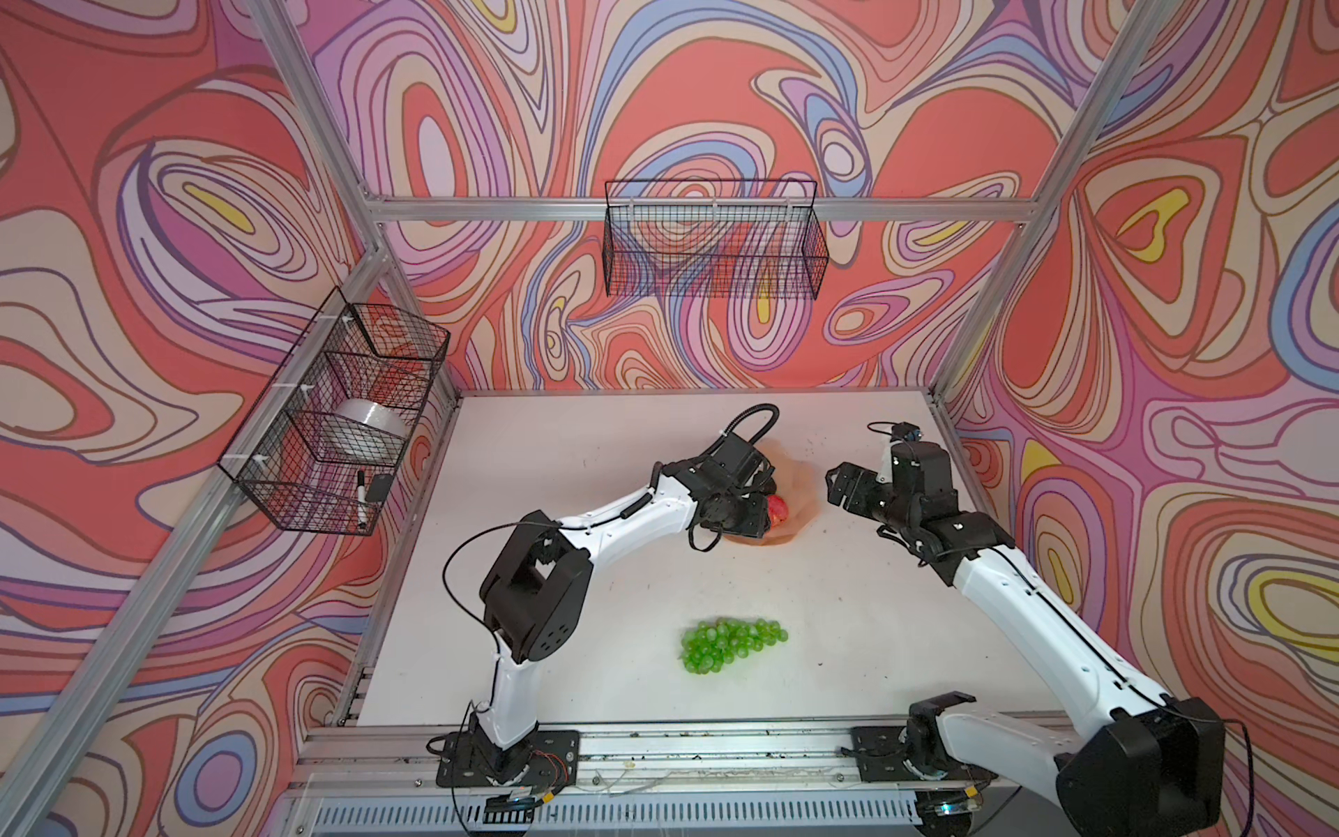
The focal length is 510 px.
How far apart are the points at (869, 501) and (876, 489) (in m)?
0.021
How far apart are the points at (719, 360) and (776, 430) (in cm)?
47.8
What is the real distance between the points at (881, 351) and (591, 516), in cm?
93.1
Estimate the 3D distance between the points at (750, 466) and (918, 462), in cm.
21.7
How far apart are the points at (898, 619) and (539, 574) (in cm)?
65.4
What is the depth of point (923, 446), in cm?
64.4
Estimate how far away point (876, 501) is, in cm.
71.4
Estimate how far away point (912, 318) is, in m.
1.139
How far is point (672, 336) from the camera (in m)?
1.170
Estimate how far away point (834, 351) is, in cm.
121.3
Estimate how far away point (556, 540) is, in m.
0.527
